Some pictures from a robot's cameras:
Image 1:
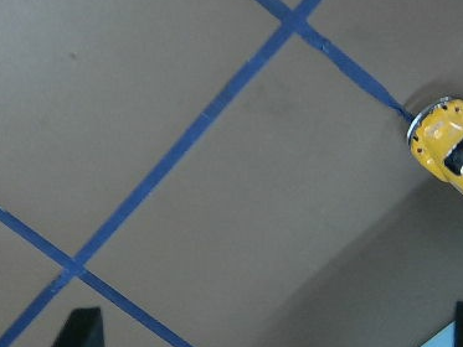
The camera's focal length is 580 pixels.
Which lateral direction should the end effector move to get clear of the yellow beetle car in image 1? Left
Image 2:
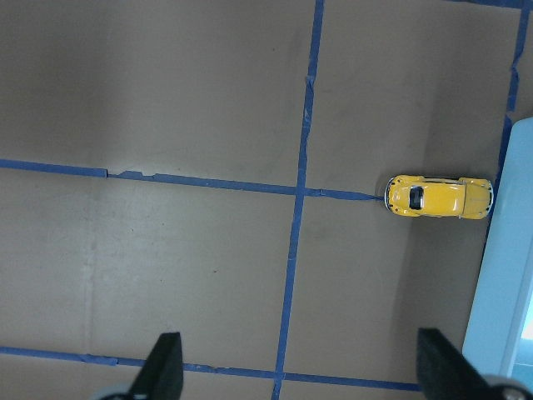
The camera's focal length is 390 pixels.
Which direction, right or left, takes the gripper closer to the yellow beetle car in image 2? Right
